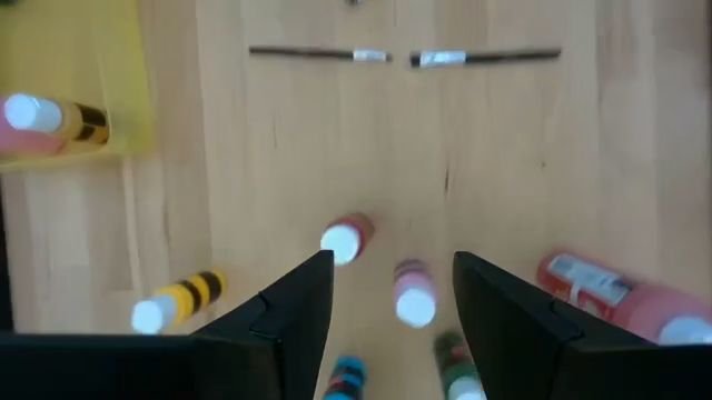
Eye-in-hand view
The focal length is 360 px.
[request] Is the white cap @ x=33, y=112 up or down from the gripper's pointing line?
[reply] Up.
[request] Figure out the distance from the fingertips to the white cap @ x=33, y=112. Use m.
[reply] 0.320 meters.
